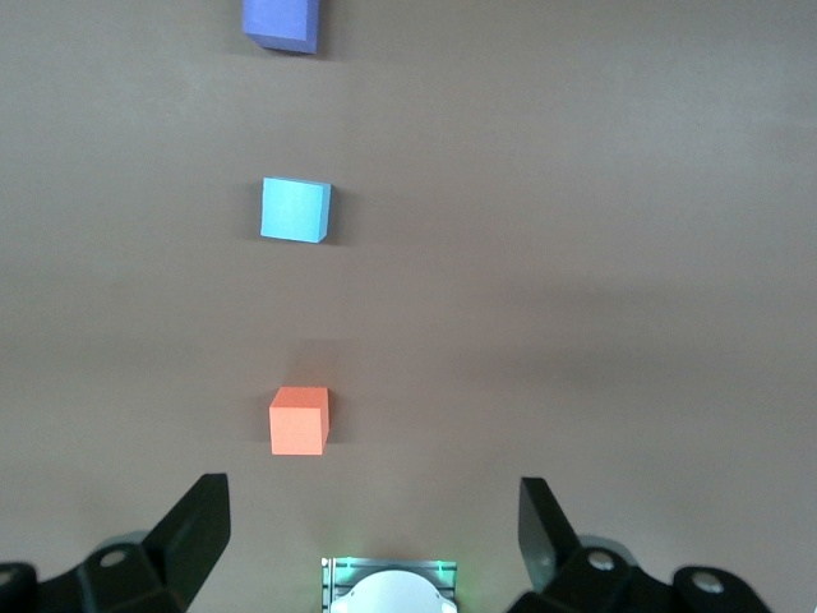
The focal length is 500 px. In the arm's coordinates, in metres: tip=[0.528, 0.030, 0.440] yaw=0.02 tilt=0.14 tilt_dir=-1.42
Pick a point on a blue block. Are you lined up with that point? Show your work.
Blue block: at (294, 203)
Spot straight below the gripper: (391, 263)
Error right in the picture ≈ -0.099 m
Error up in the picture ≈ 0.075 m
Picture right, in the arm's axes = (cos(yaw), sin(yaw)) = (cos(0.02), sin(0.02)) = (1.000, 0.020)
Picture up, in the arm's axes = (-sin(yaw), cos(yaw)) = (-0.020, 1.000)
Move = error right × picture right + error up × picture up = -0.099 × (1.000, 0.020) + 0.075 × (-0.020, 1.000) = (-0.101, 0.073) m
New position = tip + move = (0.528, 0.030) + (-0.101, 0.073) = (0.427, 0.103) m
Length of the move = √((-0.101)² + 0.073²) = 0.125 m
Lined up (within 0.02 m)? 0.125 ≥ 0.02, so no
